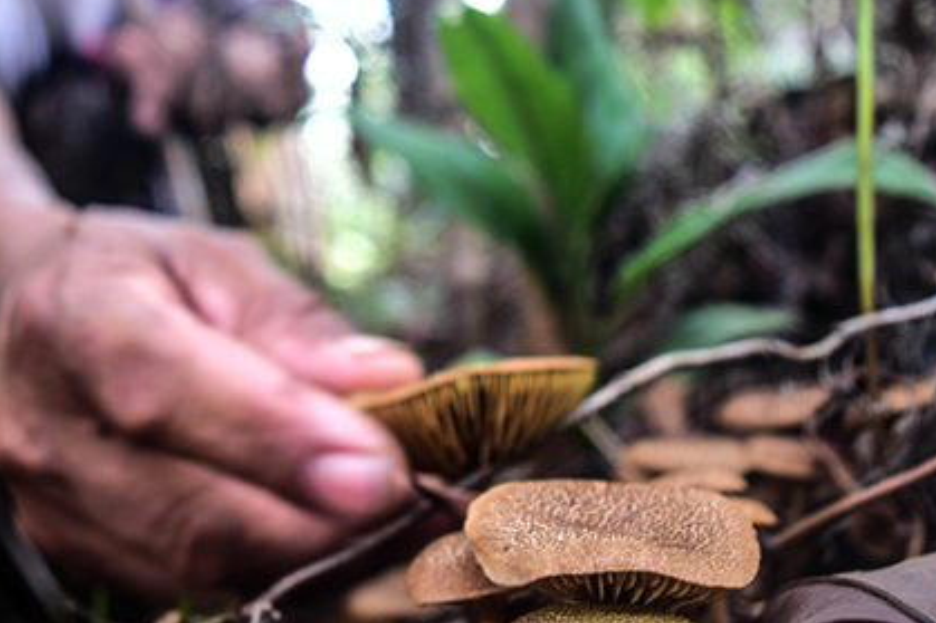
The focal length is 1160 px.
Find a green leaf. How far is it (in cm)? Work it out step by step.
Position in the image: (778, 193)
Edge pixels: (622, 269), (917, 161)
Apparent size = √((917 - 622)² + (269 - 161)²) = 314 px
Actual size ≈ 13.5 cm
Depth = focal length · actual size / apparent size = 1160 · 13.5 / 314 = 49.9 cm
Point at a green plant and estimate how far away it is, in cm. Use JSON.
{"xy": [584, 159], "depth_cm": 61.8}
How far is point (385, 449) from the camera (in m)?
0.363
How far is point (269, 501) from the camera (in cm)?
38.4
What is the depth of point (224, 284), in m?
0.452
